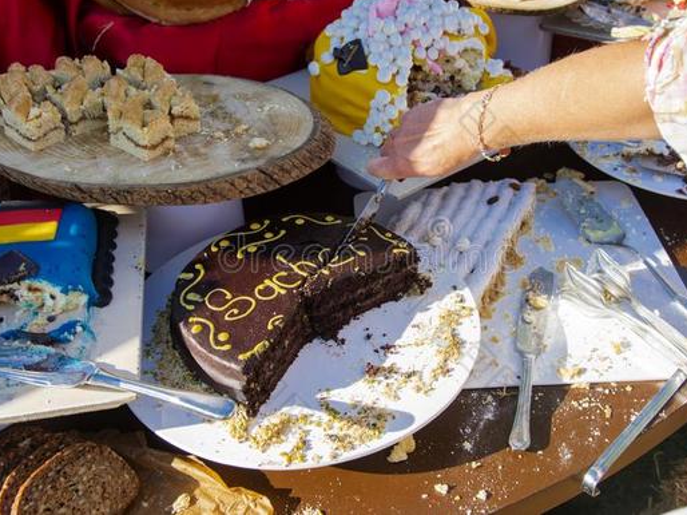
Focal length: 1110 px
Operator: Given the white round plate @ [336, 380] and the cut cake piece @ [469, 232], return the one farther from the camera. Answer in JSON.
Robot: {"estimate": "cut cake piece"}
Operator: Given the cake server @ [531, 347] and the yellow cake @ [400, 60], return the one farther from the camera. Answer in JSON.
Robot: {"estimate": "yellow cake"}
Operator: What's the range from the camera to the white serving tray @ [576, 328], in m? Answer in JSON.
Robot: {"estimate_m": 1.202}
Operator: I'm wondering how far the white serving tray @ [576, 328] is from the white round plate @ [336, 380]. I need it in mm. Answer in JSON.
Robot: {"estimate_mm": 280}
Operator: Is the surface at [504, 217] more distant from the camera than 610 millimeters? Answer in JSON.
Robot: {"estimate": true}
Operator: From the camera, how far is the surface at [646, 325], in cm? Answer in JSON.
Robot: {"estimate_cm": 115.9}
